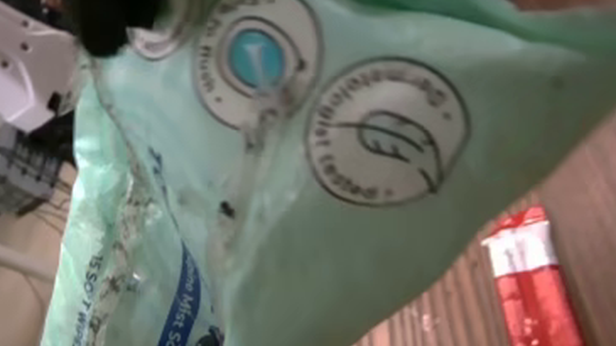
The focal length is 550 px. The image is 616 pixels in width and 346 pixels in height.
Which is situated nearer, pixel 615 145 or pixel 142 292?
pixel 142 292

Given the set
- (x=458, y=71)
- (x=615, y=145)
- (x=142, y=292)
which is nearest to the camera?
(x=458, y=71)

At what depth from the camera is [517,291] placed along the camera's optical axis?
26.3cm

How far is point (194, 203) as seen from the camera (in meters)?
0.074

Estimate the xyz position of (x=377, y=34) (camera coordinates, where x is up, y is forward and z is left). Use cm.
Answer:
(1.6, 6.3, -0.8)

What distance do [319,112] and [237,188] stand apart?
15 millimetres

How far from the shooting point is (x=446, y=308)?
0.294 m

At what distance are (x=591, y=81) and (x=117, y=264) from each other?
8.0cm

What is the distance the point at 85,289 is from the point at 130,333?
1.2 centimetres

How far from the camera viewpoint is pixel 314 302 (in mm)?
66

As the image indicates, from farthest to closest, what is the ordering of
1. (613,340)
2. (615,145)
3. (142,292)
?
(615,145) → (613,340) → (142,292)

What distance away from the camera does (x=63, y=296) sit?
103 mm

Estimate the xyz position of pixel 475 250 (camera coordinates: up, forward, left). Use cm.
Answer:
(-4.1, 29.7, -8.7)

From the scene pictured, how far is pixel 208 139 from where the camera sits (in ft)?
0.233

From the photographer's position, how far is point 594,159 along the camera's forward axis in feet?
0.912

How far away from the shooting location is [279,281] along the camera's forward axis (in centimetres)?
6.5

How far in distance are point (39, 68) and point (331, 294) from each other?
1.207 ft

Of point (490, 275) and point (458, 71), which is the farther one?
point (490, 275)

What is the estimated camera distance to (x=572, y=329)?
0.243 meters

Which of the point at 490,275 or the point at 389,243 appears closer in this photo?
the point at 389,243

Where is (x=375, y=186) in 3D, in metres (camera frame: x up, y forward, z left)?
(-0.001, 0.062, -0.007)
